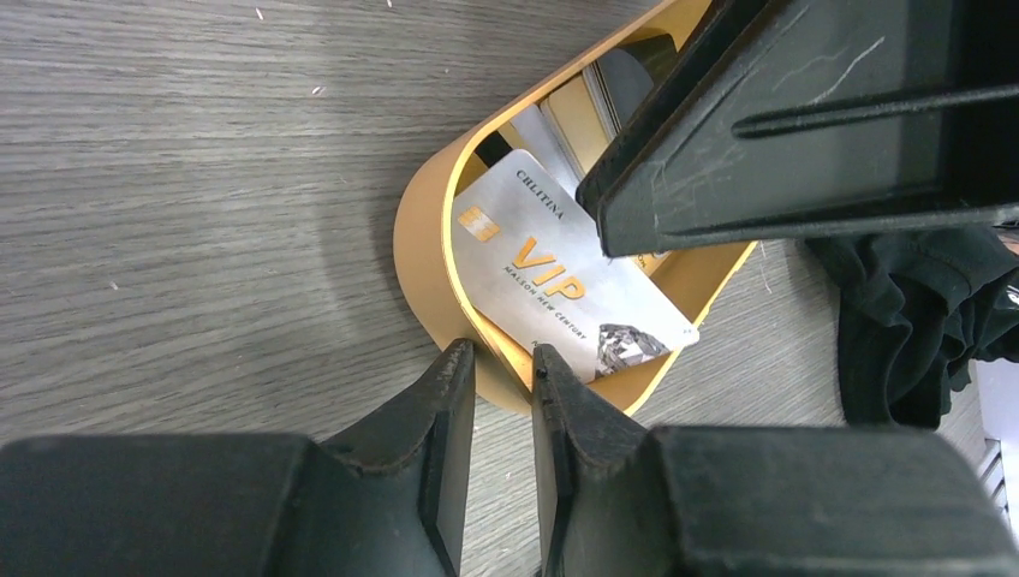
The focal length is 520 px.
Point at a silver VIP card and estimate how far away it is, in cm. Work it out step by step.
Location: (553, 283)
Edge pixels: (463, 190), (631, 366)
Span in pixels = √((631 - 463)² + (366 - 190)²) = 243 px
True span ≈ 8.0 cm
Depth = focal length · true span / span in pixels = 520 · 8.0 / 243 = 17.1 cm
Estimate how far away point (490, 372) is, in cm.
14.8
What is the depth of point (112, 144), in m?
0.127
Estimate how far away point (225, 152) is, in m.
0.142
